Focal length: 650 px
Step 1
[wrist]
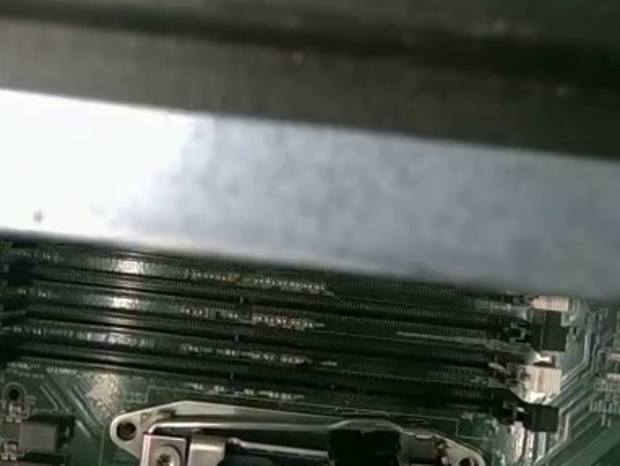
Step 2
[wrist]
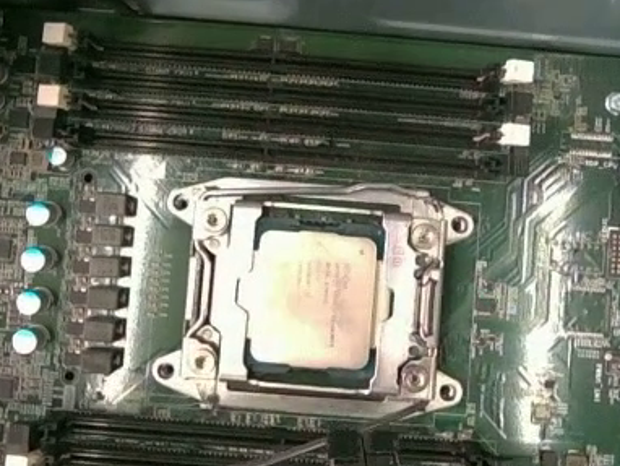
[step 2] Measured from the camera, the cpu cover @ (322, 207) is 21 centimeters away.
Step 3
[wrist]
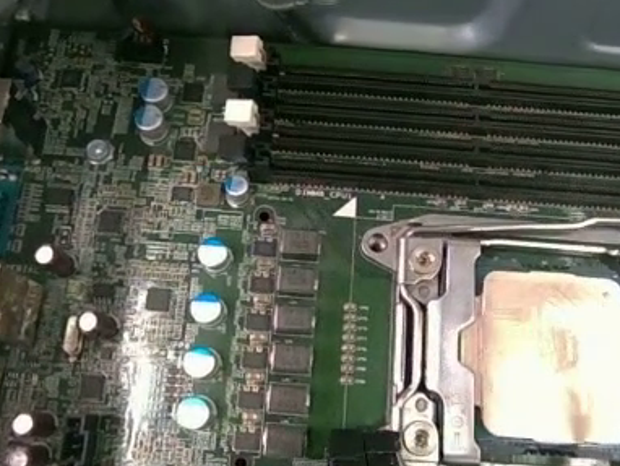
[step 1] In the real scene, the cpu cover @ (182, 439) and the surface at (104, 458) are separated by 2 centimeters, point to point.
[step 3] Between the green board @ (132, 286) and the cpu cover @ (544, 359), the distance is 11 centimeters.
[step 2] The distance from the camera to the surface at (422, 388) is 21 centimeters.
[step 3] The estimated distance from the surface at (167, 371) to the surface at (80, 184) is 6 centimeters.
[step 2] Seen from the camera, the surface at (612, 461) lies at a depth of 22 centimeters.
